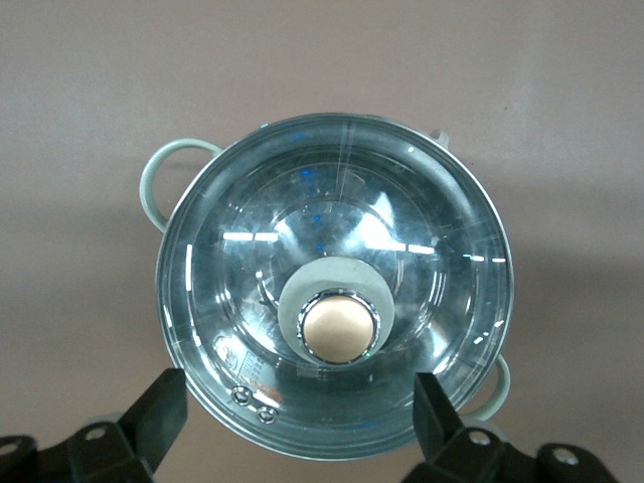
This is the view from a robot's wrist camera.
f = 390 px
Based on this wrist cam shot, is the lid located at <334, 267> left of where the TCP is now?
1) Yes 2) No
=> 2
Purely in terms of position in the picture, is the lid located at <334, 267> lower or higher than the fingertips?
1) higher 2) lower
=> 1
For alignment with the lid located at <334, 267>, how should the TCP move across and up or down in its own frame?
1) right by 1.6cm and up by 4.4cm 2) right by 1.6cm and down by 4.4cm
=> 1
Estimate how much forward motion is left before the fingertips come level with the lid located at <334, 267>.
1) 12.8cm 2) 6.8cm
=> 2
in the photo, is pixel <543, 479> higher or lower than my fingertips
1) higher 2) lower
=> 2
